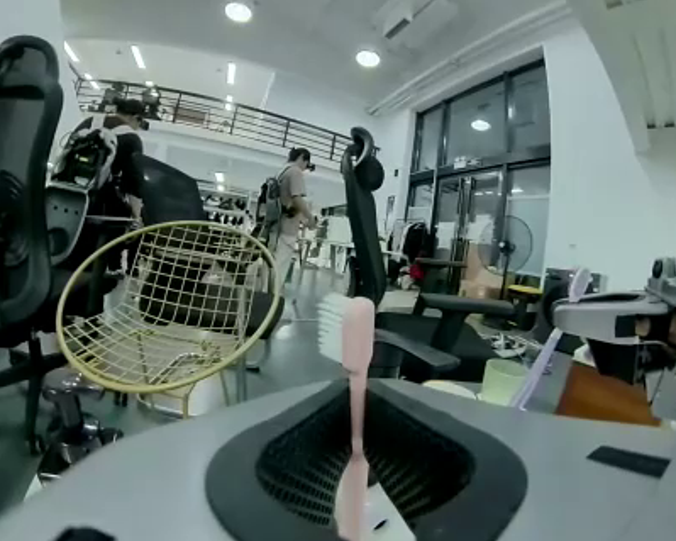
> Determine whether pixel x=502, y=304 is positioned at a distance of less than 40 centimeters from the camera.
nope
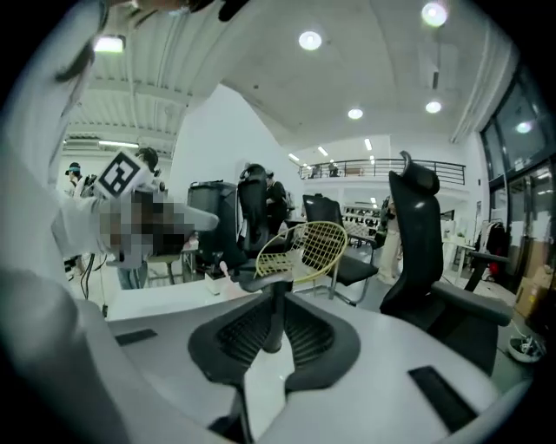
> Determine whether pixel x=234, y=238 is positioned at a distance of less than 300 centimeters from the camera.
yep
